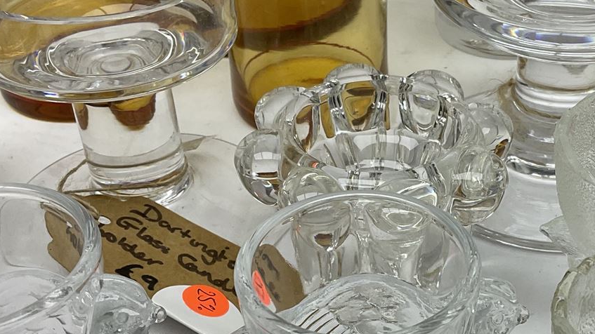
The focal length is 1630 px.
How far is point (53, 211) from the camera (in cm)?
36.8
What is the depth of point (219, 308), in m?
0.412
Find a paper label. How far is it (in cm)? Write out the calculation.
Position in the image: (162, 248)
Edge pixels: (75, 196), (235, 288)
Size in pixels = √((235 − 75)² + (288 − 196)²) = 185 px
Actual size ≈ 4.9 cm
Depth = focal length × actual size / size in pixels = 1630 × 4.9 / 185 = 43.2 cm
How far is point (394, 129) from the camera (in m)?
0.425
